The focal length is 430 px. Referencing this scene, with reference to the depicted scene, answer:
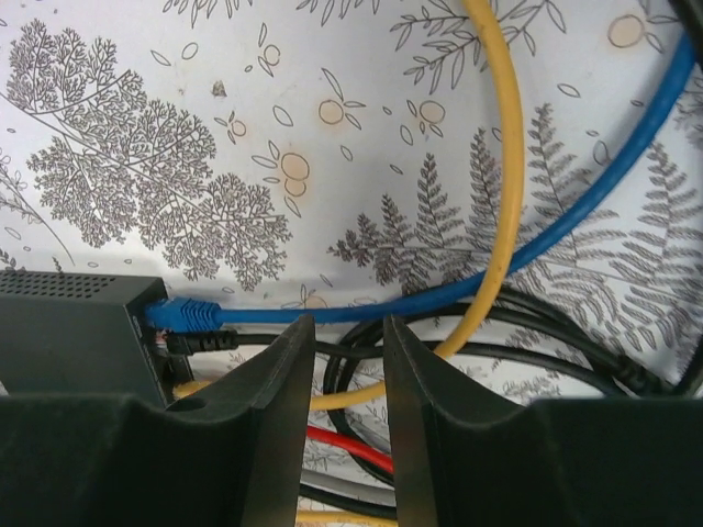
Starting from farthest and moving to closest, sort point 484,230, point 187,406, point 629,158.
1. point 484,230
2. point 629,158
3. point 187,406

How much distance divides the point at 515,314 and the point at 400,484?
0.281 ft

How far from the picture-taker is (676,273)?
14.4cm

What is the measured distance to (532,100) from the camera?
13.0 centimetres

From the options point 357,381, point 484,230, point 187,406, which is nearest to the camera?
point 187,406

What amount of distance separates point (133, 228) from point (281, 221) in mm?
71

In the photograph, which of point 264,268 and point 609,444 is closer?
point 609,444

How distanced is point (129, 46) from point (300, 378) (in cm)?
13.3

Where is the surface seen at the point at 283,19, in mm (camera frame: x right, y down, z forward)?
(-22, -79, 136)

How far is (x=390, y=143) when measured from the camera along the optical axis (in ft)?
0.479

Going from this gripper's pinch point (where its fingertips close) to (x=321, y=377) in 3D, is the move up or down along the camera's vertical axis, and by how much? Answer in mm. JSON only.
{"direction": "down", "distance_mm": 32}

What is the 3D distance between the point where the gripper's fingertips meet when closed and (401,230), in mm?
40

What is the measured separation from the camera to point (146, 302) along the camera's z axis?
189mm

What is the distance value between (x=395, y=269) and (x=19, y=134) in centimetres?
16.8

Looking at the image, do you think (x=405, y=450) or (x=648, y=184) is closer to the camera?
(x=405, y=450)

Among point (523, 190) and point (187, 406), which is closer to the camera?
point (187, 406)

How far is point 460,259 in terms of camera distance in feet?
0.524

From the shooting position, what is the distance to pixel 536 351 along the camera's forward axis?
0.535ft

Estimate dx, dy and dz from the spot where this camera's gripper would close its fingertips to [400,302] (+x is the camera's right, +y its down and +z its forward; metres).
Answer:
(0.020, -0.006, 0.020)

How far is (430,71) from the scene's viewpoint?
133mm

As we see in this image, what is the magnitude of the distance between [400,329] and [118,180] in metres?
0.135

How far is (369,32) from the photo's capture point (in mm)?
132

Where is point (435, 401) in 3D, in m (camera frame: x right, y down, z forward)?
(0.015, 0.023, 0.076)

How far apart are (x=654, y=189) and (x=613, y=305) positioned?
4.3cm

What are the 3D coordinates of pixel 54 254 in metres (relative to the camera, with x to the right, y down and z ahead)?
(-0.144, -0.007, 0.207)

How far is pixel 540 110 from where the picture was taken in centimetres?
13.1

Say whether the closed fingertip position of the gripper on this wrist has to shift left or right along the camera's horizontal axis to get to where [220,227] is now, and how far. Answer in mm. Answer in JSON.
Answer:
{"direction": "left", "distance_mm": 53}
